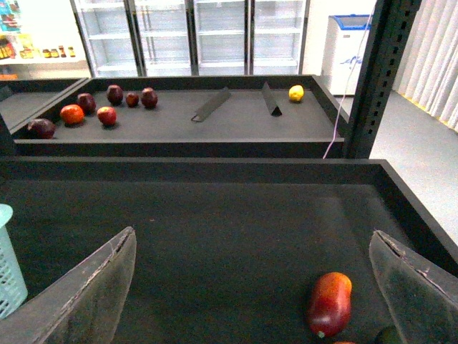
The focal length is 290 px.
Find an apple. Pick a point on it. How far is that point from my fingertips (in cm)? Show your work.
Where the fingertips would meet: at (251, 239), depth ≈ 10.0 cm
Apple: at (106, 117), depth ≈ 113.7 cm
Forward = object depth - fingertip depth = 113.7 - 10.0 = 103.7 cm
Right of the fingertips ≈ -49.7 cm
Down from the fingertips ≈ -25.5 cm
Distance = sqrt(forward^2 + right^2 + down^2) = sqrt(103.7^2 + (-49.7)^2 + (-25.5)^2) = 117.8 cm
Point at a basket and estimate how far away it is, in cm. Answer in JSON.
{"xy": [8, 259], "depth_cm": 45.4}
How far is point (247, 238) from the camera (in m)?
0.648
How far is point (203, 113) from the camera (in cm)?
120.4
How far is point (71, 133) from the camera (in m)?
1.090
